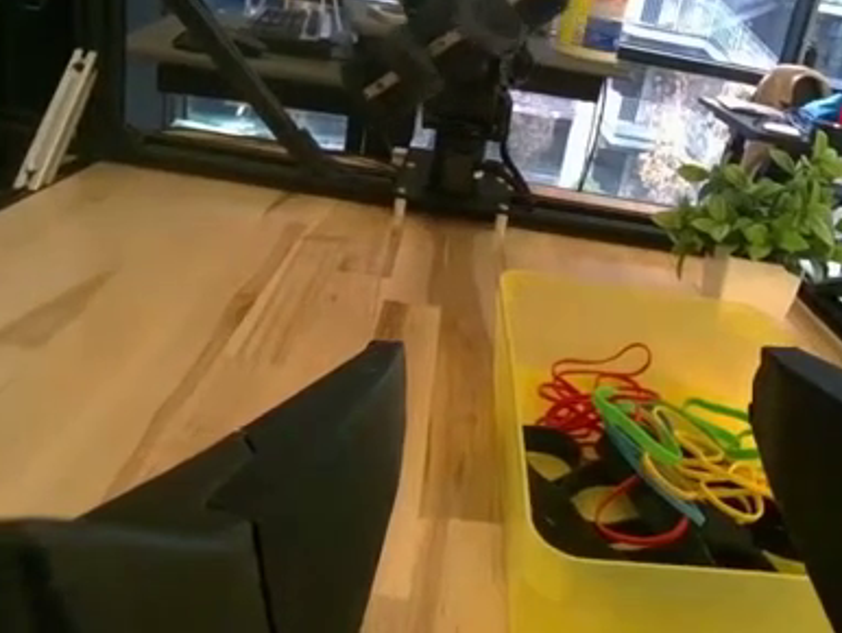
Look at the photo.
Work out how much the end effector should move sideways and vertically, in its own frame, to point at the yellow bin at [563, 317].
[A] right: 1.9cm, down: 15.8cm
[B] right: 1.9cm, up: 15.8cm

A

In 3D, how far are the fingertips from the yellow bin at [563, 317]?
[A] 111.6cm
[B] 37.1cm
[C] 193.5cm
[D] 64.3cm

B

